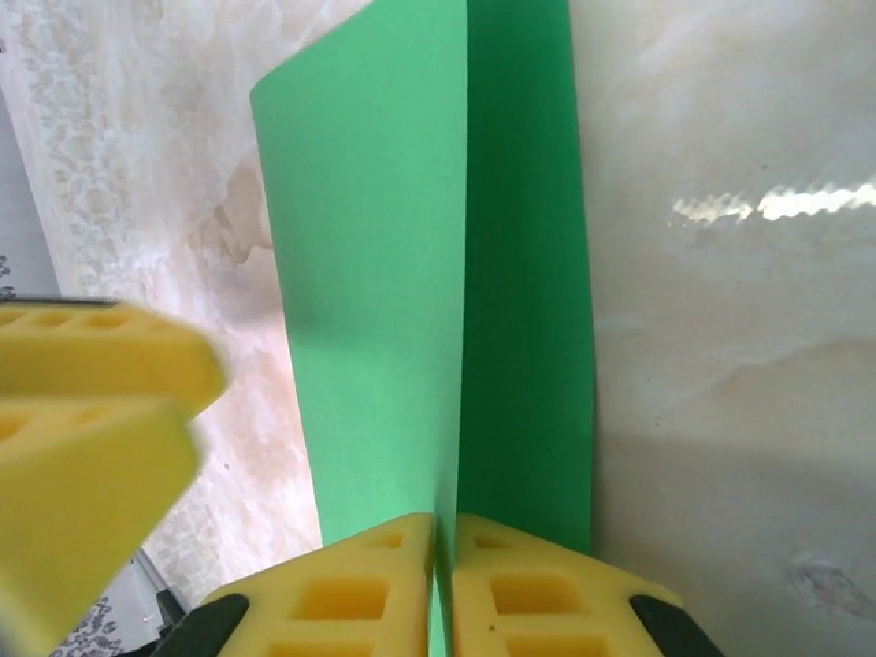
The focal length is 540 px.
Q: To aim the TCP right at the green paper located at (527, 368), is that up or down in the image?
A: Up
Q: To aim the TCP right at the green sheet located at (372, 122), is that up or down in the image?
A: Up
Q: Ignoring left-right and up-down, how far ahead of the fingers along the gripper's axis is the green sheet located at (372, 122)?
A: 4cm
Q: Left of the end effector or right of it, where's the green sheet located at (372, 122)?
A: Left
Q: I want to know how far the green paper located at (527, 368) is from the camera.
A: 9cm
